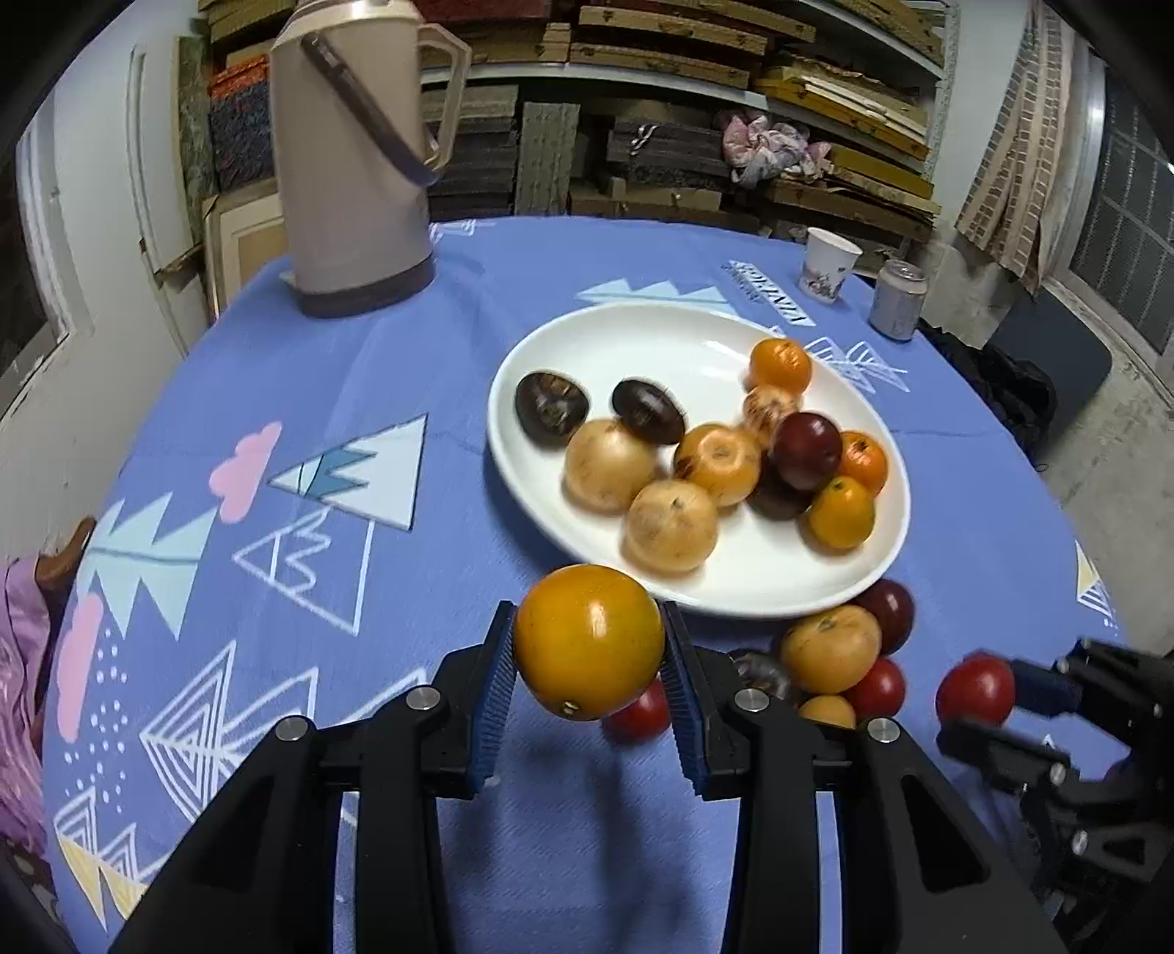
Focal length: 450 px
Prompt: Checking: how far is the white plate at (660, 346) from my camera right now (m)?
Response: Close to 0.325 m.

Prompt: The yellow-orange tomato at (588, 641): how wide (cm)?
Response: Roughly 3.6 cm.

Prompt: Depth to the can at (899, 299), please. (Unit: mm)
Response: The camera is 400 mm from the can at (899, 299).

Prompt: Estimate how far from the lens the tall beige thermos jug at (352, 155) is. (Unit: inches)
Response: Roughly 10.1 in.

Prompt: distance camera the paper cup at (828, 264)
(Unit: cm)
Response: Looks like 43.9 cm.

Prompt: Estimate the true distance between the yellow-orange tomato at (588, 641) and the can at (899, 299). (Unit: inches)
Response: That's roughly 21.4 in.

